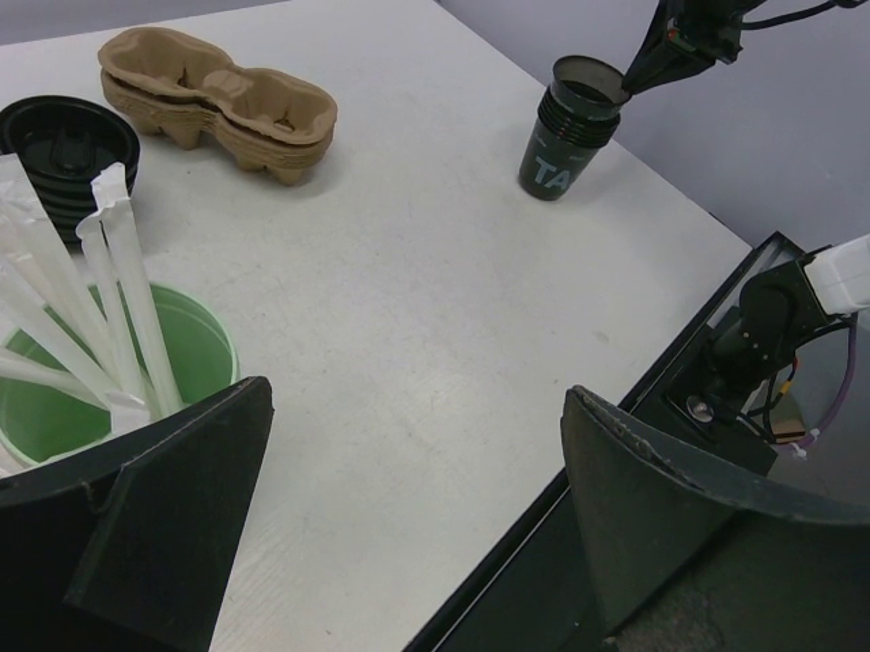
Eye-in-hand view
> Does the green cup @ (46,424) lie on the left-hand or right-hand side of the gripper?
Pretty sure it's left.
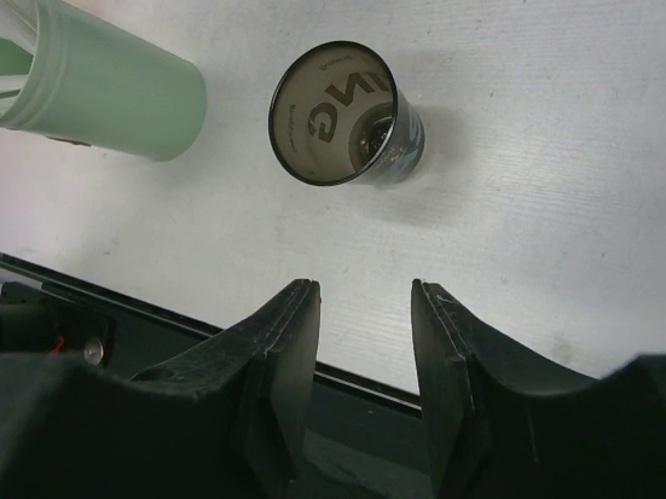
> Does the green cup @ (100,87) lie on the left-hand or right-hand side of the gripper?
Pretty sure it's left.
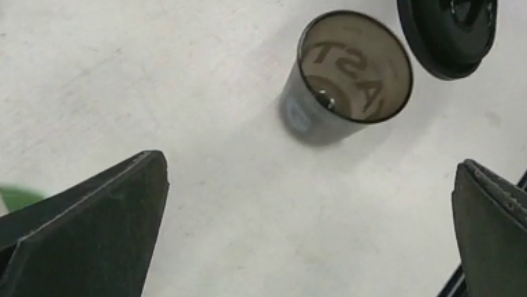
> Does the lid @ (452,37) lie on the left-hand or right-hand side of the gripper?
Pretty sure it's right.
